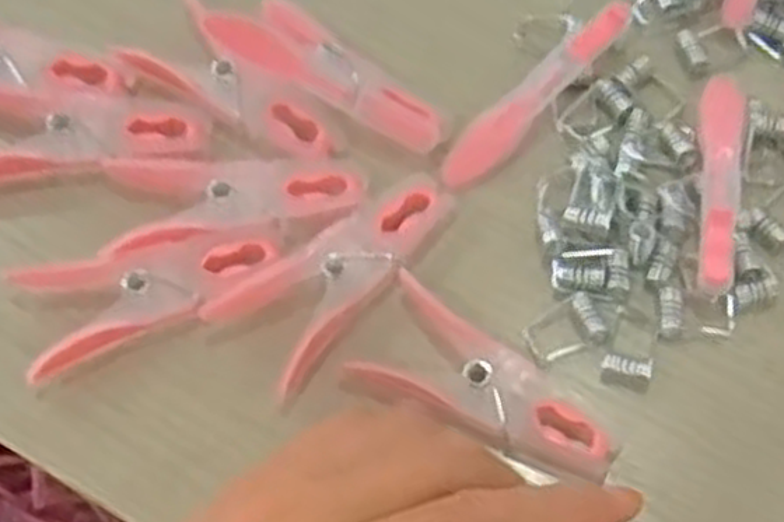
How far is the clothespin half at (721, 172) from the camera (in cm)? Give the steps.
Edge pixels: (721, 75), (721, 294)
Real size ~ 6.6 cm
Size in pixels = 294 - 75 = 219 px
Focal length ~ 1050 px
Distance from the camera = focal length * real size / size in pixels = 1050 * 6.6 / 219 = 31.6 cm
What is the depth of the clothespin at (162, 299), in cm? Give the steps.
Edge pixels: (13, 285), (273, 236)
Real size ~ 7.8 cm
Size in pixels = sqrt((273 - 13)**2 + (285 - 236)**2) = 265 px
Distance from the camera = focal length * real size / size in pixels = 1050 * 7.8 / 265 = 30.9 cm
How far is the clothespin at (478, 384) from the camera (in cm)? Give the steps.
Edge pixels: (400, 270), (600, 481)
Real size ~ 8.3 cm
Size in pixels = sqrt((600 - 400)**2 + (481 - 270)**2) = 291 px
Distance from the camera = focal length * real size / size in pixels = 1050 * 8.3 / 291 = 29.9 cm
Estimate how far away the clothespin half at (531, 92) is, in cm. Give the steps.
Edge pixels: (627, 2), (444, 186)
Real size ~ 8.2 cm
Size in pixels = sqrt((627 - 444)**2 + (186 - 2)**2) = 260 px
Distance from the camera = focal length * real size / size in pixels = 1050 * 8.2 / 260 = 33.1 cm
